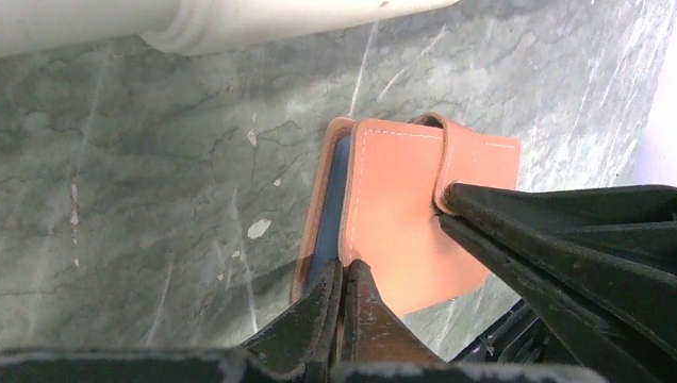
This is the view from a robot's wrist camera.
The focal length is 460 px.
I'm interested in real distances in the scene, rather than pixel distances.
How far are point x=268, y=365 and point x=187, y=94 from each other? Tell me briefly. Answer: Approximately 7 centimeters.
What is the depth value of point x=322, y=85? Tell me briefly. Answer: Somewhere near 15 centimeters.
Point x=268, y=365 or point x=187, y=94, farther from camera? Tell me briefly. Answer: The farther one is point x=187, y=94.
